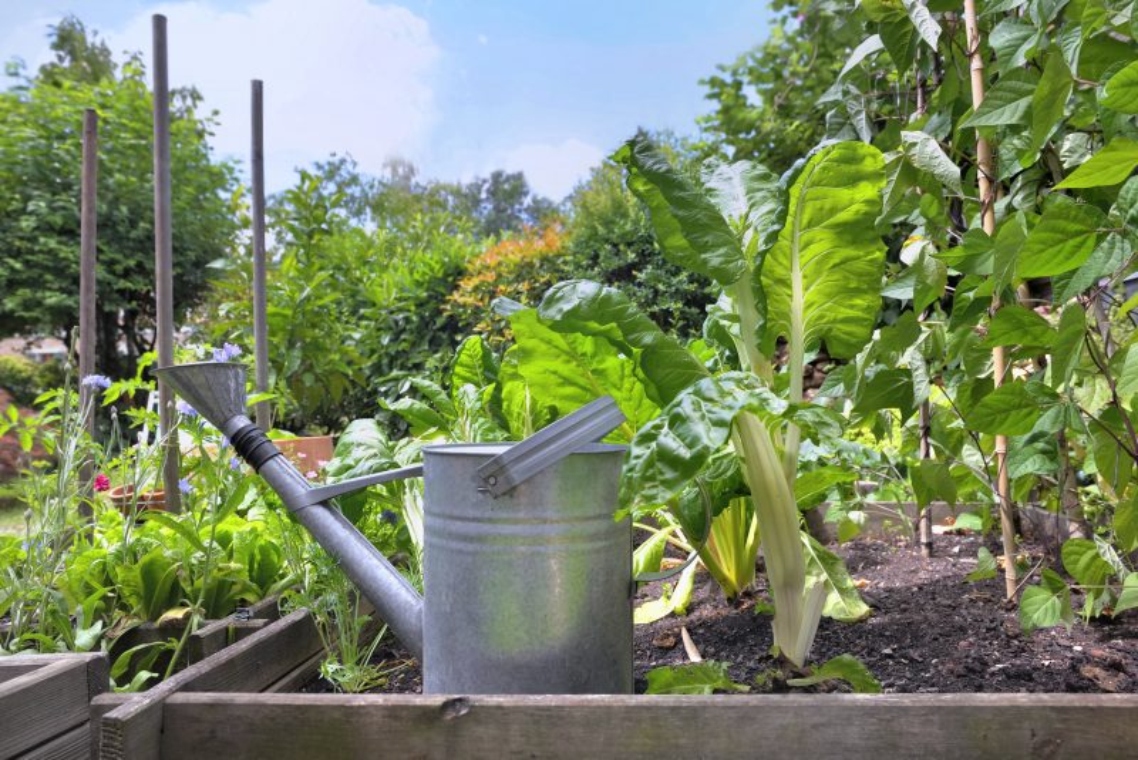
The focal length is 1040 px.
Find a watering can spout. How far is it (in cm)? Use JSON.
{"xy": [300, 495], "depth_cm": 121.3}
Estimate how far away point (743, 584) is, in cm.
162.5
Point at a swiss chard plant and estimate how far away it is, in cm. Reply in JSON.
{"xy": [766, 338], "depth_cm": 121.1}
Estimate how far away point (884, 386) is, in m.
1.342
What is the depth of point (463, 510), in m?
1.076
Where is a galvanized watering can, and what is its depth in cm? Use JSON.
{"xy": [477, 550], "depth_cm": 107.0}
